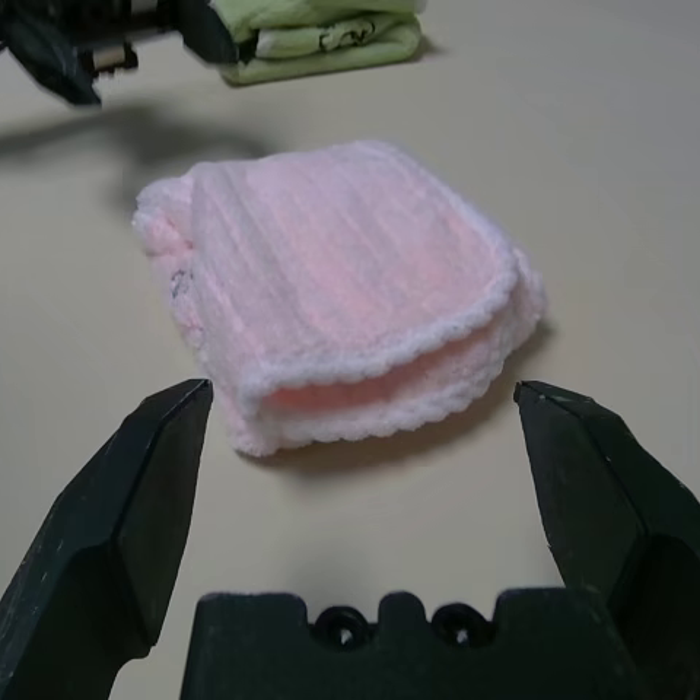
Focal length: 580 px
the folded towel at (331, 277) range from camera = 21.2 centimetres
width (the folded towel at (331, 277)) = 13.0 centimetres
